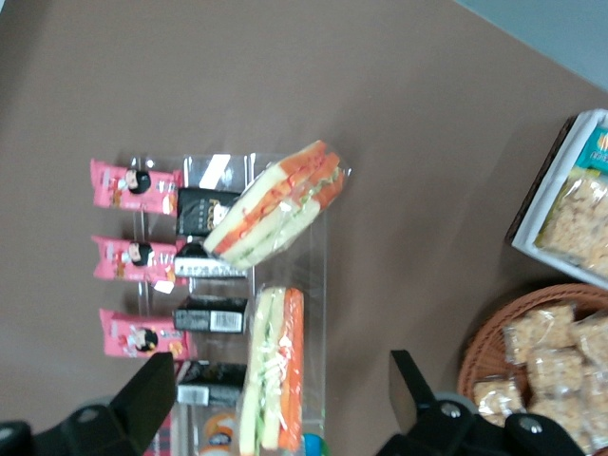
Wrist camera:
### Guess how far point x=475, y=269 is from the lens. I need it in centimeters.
54.2 cm.

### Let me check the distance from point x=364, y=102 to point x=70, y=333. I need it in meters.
0.532 m.

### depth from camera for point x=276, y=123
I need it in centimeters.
49.8 cm.

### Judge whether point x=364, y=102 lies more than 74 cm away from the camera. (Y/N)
N.

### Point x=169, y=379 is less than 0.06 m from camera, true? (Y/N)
N.

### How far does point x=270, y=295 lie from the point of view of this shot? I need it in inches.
14.3 in.

